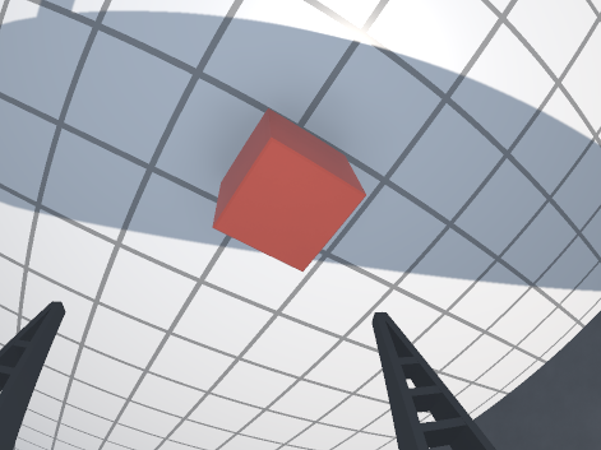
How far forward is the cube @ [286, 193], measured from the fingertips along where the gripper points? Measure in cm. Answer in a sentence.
Looking down the gripper's axis, the fingertips are behind the cube @ [286, 193] by 6.6 centimetres.
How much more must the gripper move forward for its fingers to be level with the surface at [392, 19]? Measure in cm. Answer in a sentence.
Projected onto the approach axis, the distance from the fingertips to the surface at [392, 19] comes to 11.7 centimetres.
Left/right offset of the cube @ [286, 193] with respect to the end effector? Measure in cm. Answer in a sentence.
Laterally, the cube @ [286, 193] lies away from the gripper tips by 2.5 centimetres to the right.
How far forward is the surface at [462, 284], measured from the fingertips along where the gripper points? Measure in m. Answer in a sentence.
The approach depth from the fingertips to the surface at [462, 284] is about 0.117 metres.
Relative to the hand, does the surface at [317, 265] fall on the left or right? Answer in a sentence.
The surface at [317, 265] lies to the gripper's right.
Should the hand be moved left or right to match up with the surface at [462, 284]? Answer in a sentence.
With the gripper as reference, the surface at [462, 284] sits to the right.
